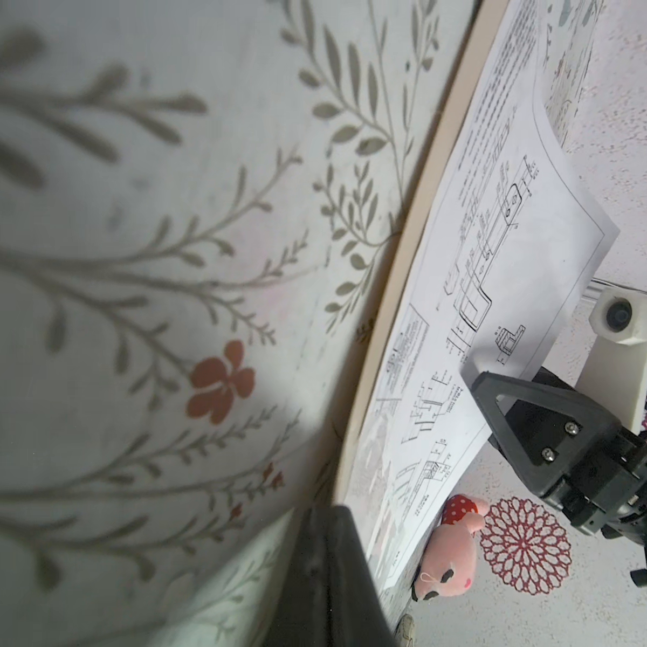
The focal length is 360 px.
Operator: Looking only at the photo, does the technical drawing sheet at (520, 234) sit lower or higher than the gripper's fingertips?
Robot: higher
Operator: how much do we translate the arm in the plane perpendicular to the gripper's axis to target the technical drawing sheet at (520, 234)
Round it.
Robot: right: 10 cm, then up: 4 cm
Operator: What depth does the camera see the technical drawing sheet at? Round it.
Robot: ~19 cm
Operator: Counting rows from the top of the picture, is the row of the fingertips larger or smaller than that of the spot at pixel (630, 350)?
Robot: larger
